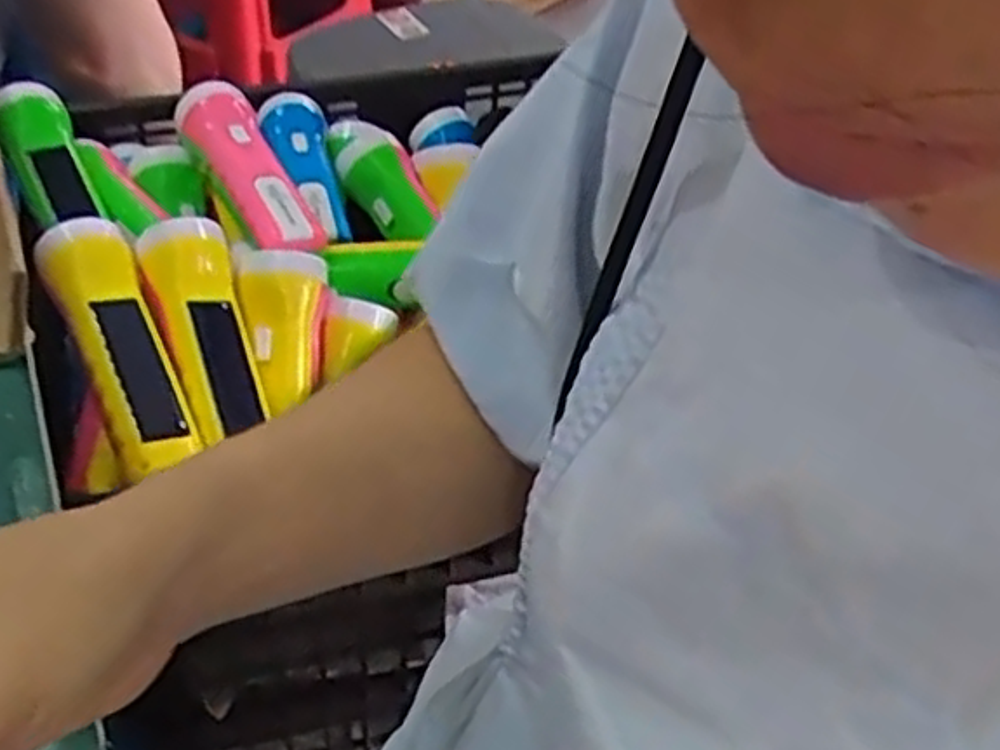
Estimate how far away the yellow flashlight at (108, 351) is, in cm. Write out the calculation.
Opposite edges: (66, 220), (168, 468)
Actual size: about 14.8 cm
Apparent size = sqrt((168 - 66)^2 + (468 - 220)^2) = 268 px
Focal length: about 1070 px
Depth = focal length * actual size / apparent size = 1070 * 14.8 / 268 = 59.1 cm
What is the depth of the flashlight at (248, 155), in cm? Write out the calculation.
Opposite edges: (192, 86), (287, 249)
Actual size: about 12.4 cm
Apparent size = sqrt((287 - 192)^2 + (249 - 86)^2) = 189 px
Depth = focal length * actual size / apparent size = 1070 * 12.4 / 189 = 70.2 cm
